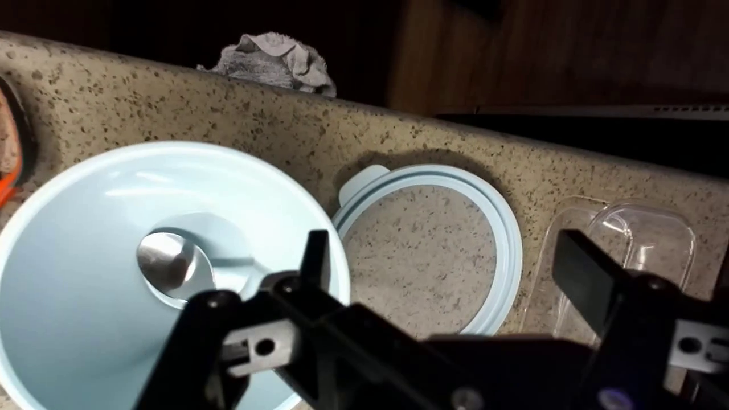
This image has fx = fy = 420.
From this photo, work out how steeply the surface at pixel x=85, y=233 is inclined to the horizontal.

66 degrees

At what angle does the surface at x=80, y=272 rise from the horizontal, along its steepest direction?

63 degrees

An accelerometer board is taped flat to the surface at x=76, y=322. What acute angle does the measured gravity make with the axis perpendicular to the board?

61 degrees

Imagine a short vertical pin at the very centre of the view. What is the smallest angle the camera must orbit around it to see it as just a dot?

20 degrees

